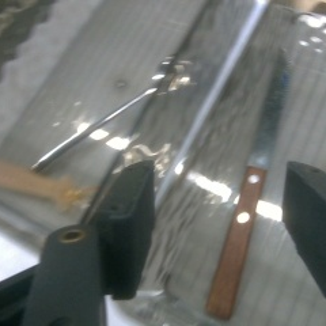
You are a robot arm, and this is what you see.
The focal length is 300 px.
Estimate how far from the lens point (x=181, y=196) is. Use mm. 157 mm
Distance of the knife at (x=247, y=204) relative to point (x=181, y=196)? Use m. 0.066 m
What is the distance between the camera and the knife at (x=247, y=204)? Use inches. 7.9 in
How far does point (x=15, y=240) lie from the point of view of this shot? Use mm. 236 mm
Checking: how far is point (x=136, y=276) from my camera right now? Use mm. 75 mm
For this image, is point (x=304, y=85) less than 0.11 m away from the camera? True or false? False
